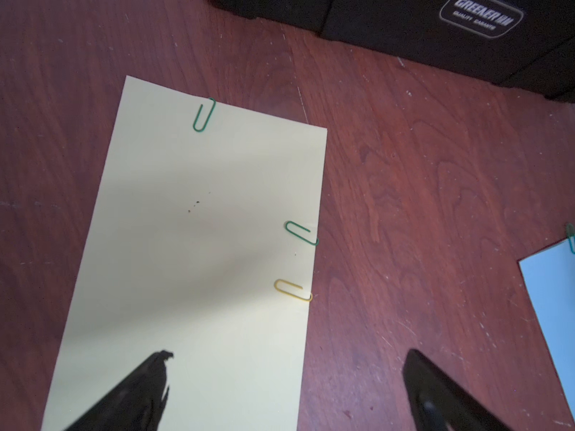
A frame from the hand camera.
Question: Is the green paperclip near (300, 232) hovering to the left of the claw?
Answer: nope

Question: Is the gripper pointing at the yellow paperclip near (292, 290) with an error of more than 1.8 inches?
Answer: nope

